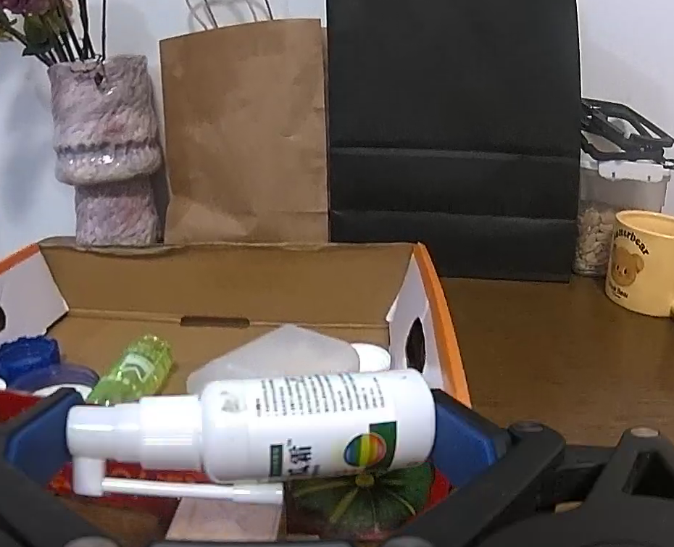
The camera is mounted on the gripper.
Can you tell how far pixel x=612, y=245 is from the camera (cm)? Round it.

49 cm.

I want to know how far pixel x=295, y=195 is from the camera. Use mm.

594 mm.

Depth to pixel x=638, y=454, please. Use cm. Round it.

8 cm.

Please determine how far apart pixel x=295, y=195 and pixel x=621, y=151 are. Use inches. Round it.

14 in.

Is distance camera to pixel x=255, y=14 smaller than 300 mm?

No.

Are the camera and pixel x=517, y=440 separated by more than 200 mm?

No.

